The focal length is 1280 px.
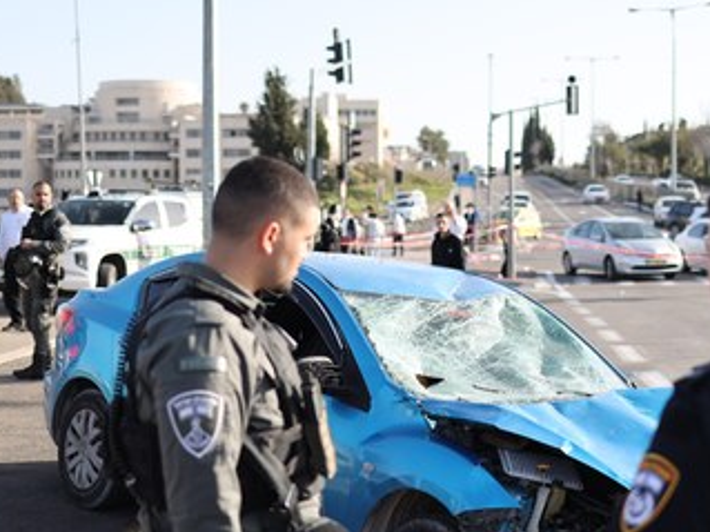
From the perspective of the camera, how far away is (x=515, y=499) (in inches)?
187

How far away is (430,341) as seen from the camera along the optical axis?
5.78 metres

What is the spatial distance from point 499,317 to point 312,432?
3.53m

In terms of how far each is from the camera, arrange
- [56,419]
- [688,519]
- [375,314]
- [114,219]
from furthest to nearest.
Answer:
[114,219] → [56,419] → [375,314] → [688,519]

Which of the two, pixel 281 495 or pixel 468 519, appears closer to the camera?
pixel 281 495

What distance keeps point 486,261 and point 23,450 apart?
30.3 metres

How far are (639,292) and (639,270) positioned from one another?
3455 millimetres

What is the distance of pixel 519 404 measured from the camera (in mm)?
5258

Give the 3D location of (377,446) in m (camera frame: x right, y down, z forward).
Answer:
(0.09, 0.73, 5.16)

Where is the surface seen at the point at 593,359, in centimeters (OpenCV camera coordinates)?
(117, 46, 622)

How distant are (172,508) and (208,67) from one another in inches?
589

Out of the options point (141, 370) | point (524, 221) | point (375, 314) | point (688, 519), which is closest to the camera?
point (688, 519)

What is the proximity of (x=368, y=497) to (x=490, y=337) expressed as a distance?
4.02 ft

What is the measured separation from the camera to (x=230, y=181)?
9.38 feet

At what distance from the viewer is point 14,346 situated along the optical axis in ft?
50.3

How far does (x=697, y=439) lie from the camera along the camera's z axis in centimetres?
202

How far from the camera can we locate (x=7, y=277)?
12.7 meters

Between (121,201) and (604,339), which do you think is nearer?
(604,339)

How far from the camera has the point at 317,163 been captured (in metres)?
34.5

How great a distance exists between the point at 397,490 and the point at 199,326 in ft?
8.58

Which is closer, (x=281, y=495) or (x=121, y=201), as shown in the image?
(x=281, y=495)

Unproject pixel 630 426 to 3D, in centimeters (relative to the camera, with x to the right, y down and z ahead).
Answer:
(113, 66, 516)

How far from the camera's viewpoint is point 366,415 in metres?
5.28
